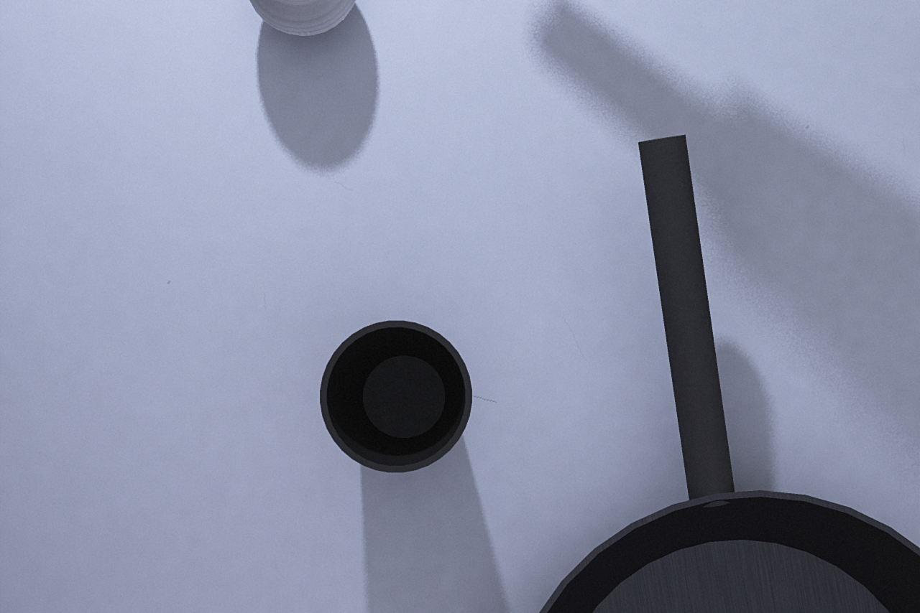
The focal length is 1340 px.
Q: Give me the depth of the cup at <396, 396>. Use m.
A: 0.665
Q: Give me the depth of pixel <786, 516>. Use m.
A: 0.635
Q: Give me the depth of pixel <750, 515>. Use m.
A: 0.637
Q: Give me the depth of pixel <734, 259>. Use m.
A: 0.674
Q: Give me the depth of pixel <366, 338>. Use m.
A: 0.599
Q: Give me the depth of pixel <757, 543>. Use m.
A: 0.660
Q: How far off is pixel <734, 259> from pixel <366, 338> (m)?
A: 0.199
